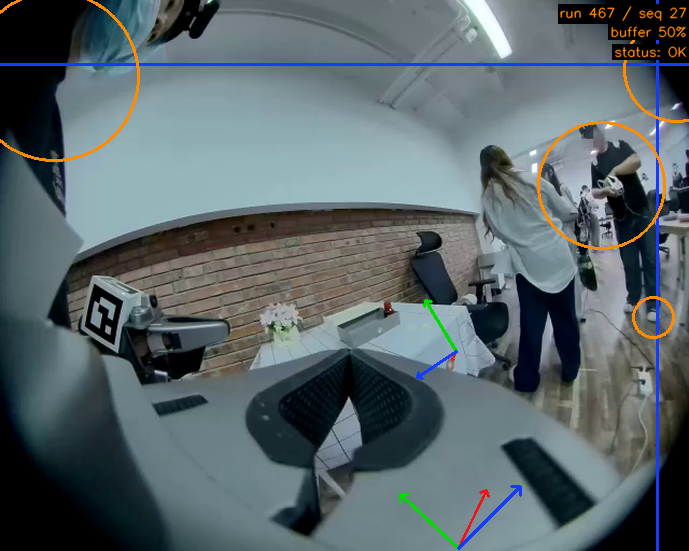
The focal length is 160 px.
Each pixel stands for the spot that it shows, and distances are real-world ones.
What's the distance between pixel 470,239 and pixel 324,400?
Around 282.9 centimetres, point to point.
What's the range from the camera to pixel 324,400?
Roughly 7.8 centimetres from the viewpoint.
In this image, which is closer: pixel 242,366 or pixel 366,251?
Pixel 242,366, it seems.
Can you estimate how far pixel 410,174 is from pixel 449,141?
Roughly 203.7 centimetres in a straight line.
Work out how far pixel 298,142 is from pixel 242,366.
It's about 135.0 centimetres.
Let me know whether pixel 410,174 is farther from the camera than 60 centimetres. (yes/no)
Yes
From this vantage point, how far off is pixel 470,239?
About 211.0 centimetres.
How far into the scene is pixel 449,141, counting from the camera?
Maybe 213.5 centimetres.
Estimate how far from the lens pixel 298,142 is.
84.4 centimetres or so.
